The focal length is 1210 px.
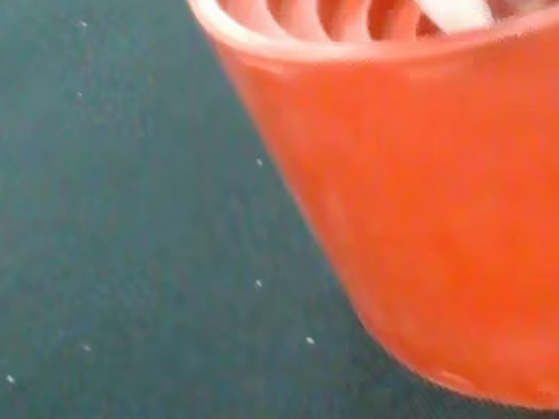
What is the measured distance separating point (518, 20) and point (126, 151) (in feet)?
0.461

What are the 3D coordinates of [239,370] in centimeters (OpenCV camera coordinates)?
(-0.6, 2.3, 17.0)

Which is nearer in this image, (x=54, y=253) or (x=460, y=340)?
(x=460, y=340)

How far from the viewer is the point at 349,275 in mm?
154

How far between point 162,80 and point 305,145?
13.1 cm

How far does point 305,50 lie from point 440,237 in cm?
2.4

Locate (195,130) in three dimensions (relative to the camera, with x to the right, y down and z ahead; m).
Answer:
(-0.016, -0.015, 0.236)

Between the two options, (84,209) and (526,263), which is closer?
(526,263)

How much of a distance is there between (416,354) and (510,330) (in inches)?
0.76

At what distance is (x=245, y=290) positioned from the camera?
7.30 inches

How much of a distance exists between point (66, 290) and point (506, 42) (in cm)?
11.6

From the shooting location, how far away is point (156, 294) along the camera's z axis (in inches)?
7.68

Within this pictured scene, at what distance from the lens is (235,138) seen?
0.226 m

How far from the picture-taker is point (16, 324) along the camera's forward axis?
0.673 feet

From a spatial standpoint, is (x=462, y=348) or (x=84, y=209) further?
(x=84, y=209)

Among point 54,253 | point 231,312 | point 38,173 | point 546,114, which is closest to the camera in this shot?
point 546,114

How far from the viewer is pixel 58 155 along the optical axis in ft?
0.822

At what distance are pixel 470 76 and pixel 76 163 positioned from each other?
0.475ft

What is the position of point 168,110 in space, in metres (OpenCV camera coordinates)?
(-0.022, -0.020, 0.247)

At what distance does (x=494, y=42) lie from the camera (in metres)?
0.109

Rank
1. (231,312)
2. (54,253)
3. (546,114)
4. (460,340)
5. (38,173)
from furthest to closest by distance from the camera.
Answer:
(38,173) > (54,253) > (231,312) > (460,340) > (546,114)

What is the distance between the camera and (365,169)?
128 millimetres

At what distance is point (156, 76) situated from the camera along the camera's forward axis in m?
0.263
